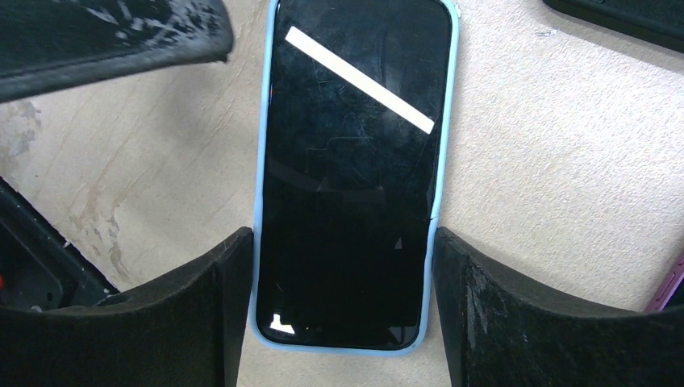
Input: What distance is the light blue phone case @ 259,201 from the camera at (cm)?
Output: around 14.7 centimetres
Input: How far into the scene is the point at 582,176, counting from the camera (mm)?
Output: around 132 millimetres
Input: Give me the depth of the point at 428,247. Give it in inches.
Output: around 5.6 inches
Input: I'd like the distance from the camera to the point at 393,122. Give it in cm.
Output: around 14.1 centimetres
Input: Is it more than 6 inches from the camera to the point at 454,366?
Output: no
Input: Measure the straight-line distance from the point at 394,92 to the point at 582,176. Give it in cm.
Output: around 7.9 centimetres
